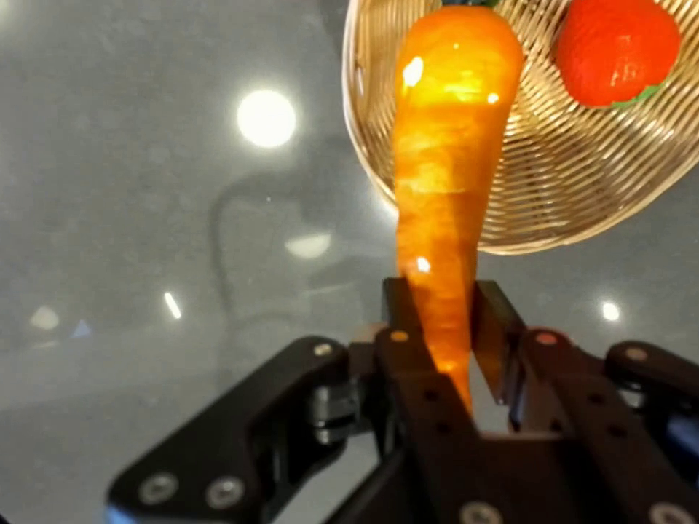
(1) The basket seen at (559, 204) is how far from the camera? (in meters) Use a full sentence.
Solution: From the lens, the basket seen at (559, 204) is about 0.250 metres away.
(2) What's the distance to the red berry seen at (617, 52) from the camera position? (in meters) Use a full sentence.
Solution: Seen from the camera, the red berry seen at (617, 52) lies at a depth of 0.209 metres.
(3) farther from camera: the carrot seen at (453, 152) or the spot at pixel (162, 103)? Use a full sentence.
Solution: Between the spot at pixel (162, 103) and the carrot seen at (453, 152), the one that lies farther from the camera is the spot at pixel (162, 103).
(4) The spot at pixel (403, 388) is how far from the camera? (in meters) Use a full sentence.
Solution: Measured from the camera, the spot at pixel (403, 388) is 0.100 metres away.
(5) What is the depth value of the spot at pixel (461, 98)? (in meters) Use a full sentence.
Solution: From where the picture was taken, the spot at pixel (461, 98) is about 0.143 metres away.
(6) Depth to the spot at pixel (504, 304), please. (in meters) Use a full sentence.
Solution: As far as I can tell, the spot at pixel (504, 304) is 0.150 metres from the camera.
